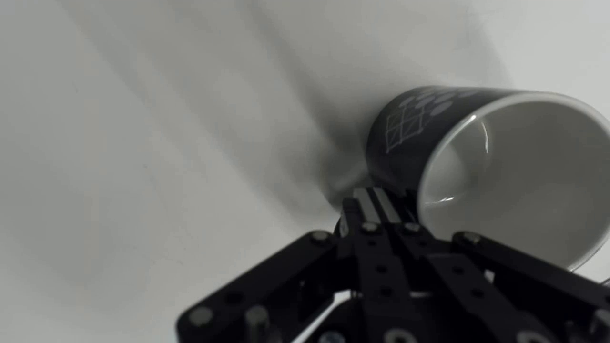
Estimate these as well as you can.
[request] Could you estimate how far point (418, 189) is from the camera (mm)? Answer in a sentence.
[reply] The camera sees point (418, 189) at a depth of 148 mm.
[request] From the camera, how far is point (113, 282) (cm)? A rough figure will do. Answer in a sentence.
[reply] The depth of point (113, 282) is 25 cm.
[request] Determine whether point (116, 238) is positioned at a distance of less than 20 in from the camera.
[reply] Yes
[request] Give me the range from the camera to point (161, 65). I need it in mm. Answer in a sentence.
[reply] The z-distance from the camera to point (161, 65) is 215 mm.
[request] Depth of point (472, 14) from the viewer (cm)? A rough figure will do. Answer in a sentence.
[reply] Point (472, 14) has a depth from the camera of 21 cm.
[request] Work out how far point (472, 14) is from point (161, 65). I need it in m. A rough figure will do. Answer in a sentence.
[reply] Taking depth into account, point (472, 14) and point (161, 65) are 0.19 m apart.
